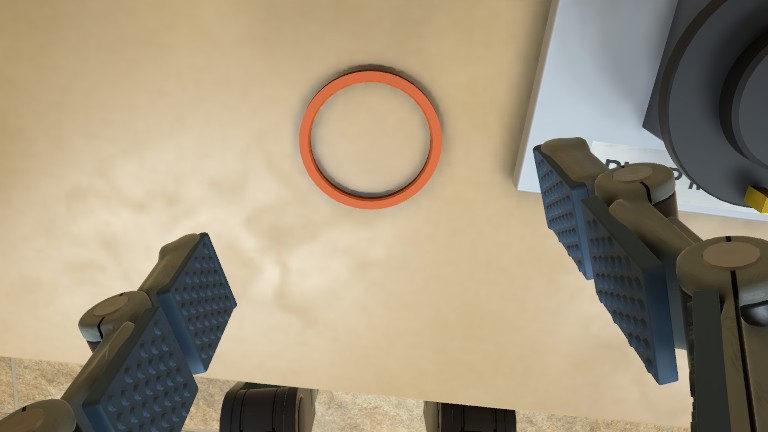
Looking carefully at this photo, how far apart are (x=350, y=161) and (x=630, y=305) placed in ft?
0.600

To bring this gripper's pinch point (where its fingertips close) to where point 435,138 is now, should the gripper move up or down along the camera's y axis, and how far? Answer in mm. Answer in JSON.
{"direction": "up", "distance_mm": 42}

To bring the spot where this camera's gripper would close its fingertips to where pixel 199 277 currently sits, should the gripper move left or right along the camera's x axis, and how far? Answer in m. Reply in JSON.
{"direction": "left", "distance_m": 0.046}

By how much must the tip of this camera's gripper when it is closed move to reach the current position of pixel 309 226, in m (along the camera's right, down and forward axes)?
(-0.032, -0.005, 0.129)

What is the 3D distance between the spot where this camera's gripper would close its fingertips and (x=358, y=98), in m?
0.123

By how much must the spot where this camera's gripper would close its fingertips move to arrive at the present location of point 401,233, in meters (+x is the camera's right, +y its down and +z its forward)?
(0.009, -0.002, 0.131)

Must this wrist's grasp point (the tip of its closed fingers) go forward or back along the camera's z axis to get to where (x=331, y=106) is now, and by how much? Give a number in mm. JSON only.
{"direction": "forward", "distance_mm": 109}

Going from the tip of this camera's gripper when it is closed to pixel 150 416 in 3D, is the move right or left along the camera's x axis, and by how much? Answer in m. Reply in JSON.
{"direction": "left", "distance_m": 0.045}

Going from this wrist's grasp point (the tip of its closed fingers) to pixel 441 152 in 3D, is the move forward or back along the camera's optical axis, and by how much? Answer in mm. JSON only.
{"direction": "forward", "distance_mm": 117}

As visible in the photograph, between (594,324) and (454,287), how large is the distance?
71 mm

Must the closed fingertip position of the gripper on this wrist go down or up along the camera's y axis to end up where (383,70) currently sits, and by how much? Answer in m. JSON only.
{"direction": "up", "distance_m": 0.069}

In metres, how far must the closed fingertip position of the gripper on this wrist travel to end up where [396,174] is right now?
0.124

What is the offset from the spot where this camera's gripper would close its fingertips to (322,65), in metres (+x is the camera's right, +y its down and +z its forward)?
(-0.024, -0.071, 0.102)

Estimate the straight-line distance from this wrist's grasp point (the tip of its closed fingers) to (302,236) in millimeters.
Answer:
135

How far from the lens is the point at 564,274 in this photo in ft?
1.017

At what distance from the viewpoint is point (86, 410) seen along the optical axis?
118mm

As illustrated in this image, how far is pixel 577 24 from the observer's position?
0.256 meters

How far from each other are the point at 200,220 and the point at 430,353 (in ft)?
0.414

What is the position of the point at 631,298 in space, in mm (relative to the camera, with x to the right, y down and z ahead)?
(44, 15, 118)

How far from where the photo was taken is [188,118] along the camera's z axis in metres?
0.280
